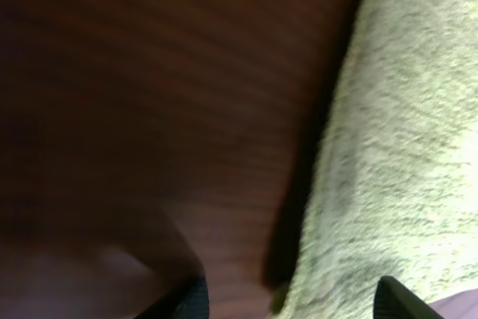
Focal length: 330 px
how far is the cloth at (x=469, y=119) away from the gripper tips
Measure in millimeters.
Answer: 111 mm
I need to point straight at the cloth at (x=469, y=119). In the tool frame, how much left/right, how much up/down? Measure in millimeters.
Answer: 80 mm right, 31 mm up
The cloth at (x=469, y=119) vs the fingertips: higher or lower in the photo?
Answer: higher
